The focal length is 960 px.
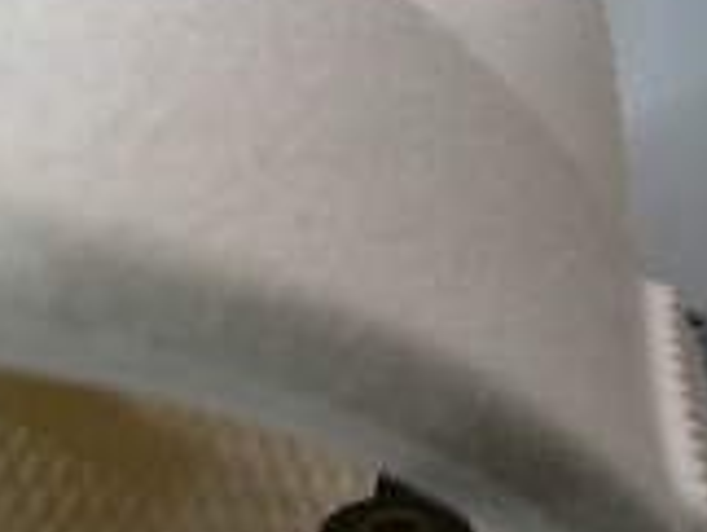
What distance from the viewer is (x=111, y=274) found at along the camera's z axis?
49 mm

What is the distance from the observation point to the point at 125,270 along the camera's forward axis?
4.9 cm

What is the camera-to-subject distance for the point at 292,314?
5.1 centimetres

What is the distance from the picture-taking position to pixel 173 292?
0.050m

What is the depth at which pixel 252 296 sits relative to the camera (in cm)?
5.1

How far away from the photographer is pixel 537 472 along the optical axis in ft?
0.181

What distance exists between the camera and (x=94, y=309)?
49 millimetres
